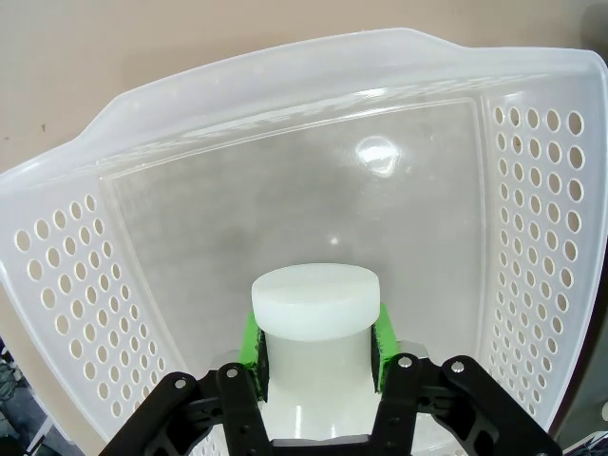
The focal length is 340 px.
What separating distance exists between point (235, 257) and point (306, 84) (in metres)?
0.106

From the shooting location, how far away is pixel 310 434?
12.3 cm

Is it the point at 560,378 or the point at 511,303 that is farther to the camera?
the point at 511,303

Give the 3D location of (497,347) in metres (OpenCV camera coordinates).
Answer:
(0.113, 0.067, 0.171)

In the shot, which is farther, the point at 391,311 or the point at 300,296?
the point at 391,311

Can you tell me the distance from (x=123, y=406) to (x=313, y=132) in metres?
0.149

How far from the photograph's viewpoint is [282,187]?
15.0cm

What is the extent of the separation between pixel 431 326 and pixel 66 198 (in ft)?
0.634

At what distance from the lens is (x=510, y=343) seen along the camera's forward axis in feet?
0.513

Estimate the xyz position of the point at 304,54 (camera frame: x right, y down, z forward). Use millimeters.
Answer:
(0, -38, 66)

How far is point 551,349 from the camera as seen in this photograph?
0.392ft

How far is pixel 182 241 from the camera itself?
0.518ft

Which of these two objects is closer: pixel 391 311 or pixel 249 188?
pixel 249 188

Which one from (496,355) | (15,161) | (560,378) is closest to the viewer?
(560,378)

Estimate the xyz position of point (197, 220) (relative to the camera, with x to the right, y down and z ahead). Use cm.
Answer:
(-4.9, -0.5, 15.5)

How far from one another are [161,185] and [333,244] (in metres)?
0.085

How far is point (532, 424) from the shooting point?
2.65 inches

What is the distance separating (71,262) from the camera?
0.386ft

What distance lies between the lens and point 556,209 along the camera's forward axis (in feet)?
0.351

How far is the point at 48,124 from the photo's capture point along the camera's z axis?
0.445 ft

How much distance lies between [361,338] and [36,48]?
210 mm

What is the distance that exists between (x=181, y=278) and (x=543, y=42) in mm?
224

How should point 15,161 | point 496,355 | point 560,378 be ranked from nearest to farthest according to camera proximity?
point 560,378 → point 15,161 → point 496,355
